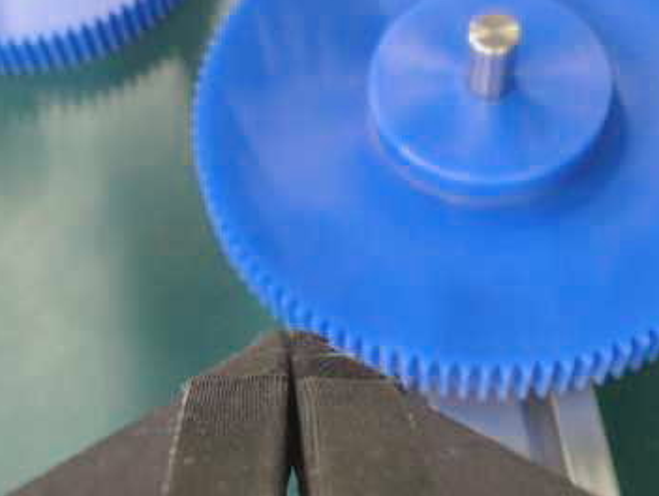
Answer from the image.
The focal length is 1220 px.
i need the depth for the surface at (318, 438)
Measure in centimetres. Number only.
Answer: 11.4
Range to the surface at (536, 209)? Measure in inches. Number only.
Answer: 11.3
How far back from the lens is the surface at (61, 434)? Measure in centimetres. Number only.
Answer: 31.3
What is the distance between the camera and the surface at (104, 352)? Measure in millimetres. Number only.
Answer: 324
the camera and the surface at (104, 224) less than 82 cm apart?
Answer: yes
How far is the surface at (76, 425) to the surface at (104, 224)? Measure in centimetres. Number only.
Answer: 6.1
